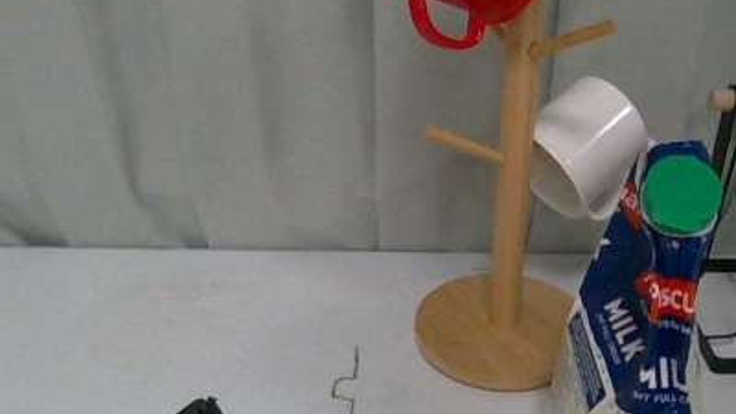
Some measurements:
The z-distance from the camera to the wooden mug tree is 51.7 cm.
Looking through the camera, the small white mug at (591, 131) is about 45.8 cm away.
The green cap is at a depth of 29.0 cm.
The real-world width of the green cap is close to 3.0 cm.
